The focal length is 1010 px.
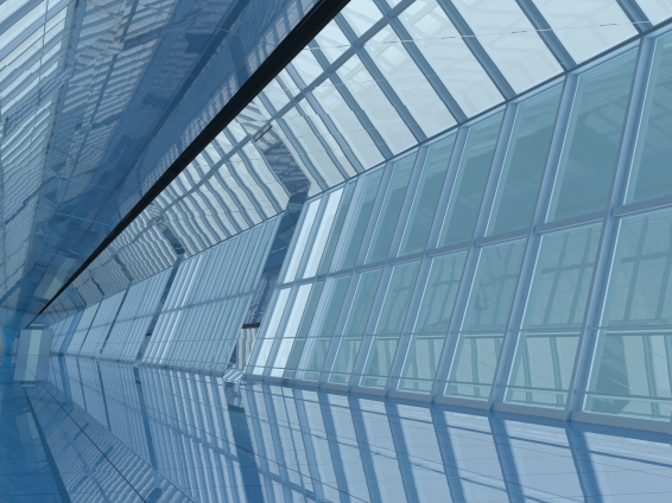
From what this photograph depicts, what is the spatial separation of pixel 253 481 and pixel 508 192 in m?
32.3

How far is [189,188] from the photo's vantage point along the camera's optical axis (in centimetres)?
2085

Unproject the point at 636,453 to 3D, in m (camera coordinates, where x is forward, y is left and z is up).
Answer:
(7.85, -2.21, -1.44)

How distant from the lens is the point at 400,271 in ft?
121

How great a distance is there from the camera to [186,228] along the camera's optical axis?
3088cm

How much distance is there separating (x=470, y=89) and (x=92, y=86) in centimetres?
518

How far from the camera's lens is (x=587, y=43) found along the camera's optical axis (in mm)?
12237

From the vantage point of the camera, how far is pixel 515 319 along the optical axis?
13627 mm

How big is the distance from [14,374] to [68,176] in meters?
11.0

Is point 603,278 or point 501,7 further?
point 603,278

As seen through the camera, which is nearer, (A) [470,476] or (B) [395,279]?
(A) [470,476]

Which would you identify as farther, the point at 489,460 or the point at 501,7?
the point at 501,7

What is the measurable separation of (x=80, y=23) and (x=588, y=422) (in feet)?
22.3

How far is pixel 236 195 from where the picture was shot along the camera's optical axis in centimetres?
2375

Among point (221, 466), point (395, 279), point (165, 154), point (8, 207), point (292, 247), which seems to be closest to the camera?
point (221, 466)

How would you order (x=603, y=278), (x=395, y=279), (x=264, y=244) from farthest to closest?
(x=264, y=244), (x=395, y=279), (x=603, y=278)

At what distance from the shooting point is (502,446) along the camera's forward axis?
27.7ft

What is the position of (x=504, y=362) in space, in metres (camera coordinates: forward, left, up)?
(13.54, -2.15, -1.36)

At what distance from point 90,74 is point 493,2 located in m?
5.68

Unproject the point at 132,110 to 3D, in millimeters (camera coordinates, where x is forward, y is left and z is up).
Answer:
(14299, 2825, 1935)

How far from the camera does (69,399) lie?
52.8 ft

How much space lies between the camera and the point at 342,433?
9.75 metres

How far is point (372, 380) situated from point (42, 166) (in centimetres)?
1740
